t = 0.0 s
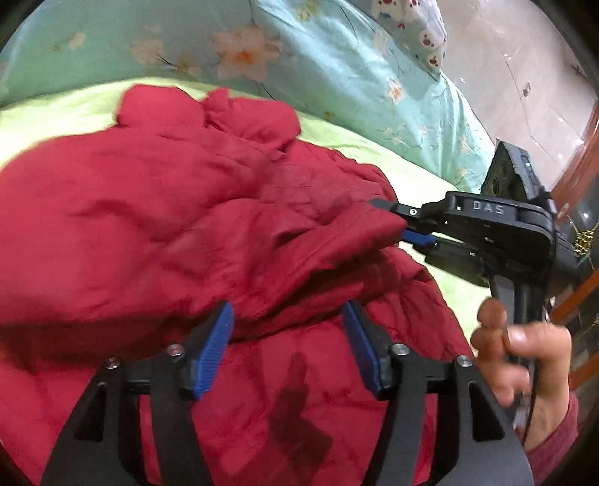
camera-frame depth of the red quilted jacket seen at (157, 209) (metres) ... 0.111
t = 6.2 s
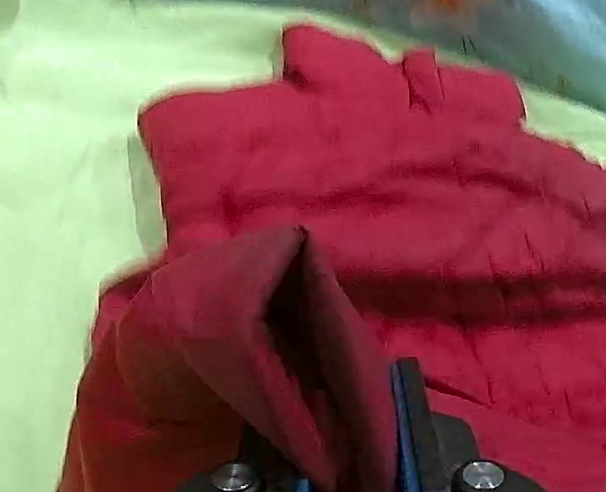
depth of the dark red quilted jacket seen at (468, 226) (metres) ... 0.334
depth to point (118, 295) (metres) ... 0.280
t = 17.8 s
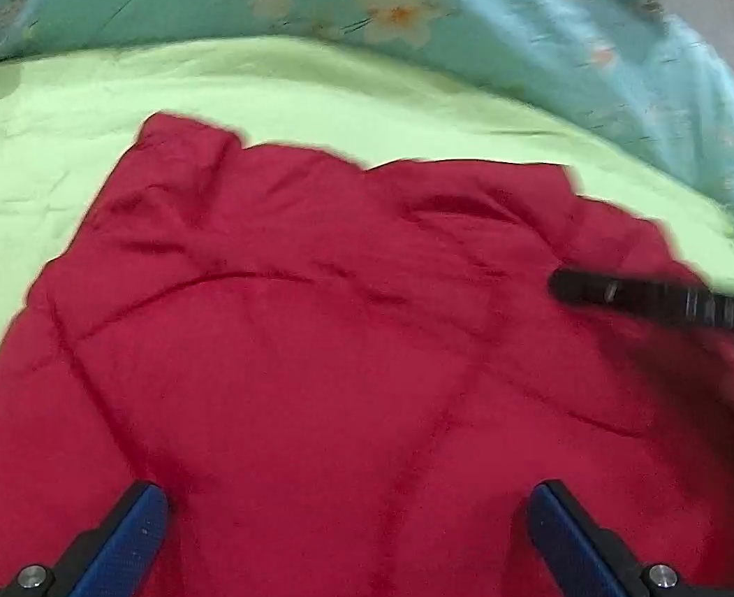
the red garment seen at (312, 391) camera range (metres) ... 0.126
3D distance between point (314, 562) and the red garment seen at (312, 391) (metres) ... 0.050
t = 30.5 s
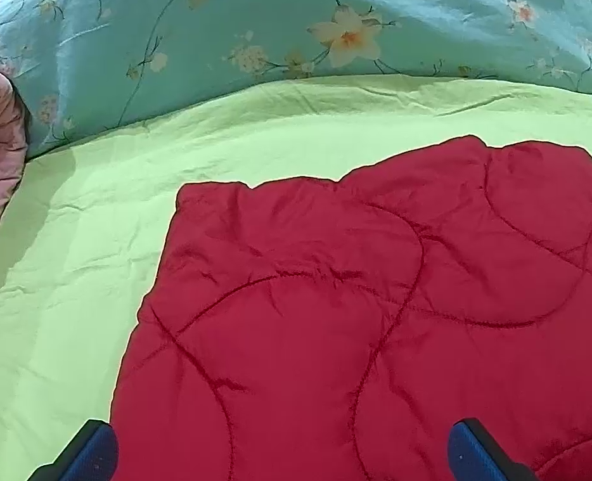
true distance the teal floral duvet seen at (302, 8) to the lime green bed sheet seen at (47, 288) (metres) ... 0.495
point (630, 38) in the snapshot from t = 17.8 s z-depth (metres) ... 0.506
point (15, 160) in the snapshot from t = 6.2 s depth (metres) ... 0.360
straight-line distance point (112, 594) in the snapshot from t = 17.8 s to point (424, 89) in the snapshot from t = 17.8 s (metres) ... 0.563
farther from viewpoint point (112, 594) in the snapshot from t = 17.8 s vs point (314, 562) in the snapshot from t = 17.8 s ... point (314, 562) in the snapshot from t = 17.8 s
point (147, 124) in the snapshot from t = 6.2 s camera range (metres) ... 0.364
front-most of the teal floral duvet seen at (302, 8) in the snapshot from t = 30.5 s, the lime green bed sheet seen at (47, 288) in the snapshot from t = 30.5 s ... lime green bed sheet
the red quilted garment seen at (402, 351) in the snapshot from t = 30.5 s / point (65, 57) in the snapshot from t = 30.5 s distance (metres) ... 0.616
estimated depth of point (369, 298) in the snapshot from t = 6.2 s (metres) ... 0.310
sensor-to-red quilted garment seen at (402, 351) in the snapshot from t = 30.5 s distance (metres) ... 0.187
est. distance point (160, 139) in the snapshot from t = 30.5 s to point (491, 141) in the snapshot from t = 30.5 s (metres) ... 0.474
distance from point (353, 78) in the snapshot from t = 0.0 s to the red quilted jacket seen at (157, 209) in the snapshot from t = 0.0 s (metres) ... 0.402
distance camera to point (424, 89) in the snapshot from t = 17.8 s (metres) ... 0.503
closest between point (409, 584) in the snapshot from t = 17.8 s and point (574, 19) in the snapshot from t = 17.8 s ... point (409, 584) in the snapshot from t = 17.8 s
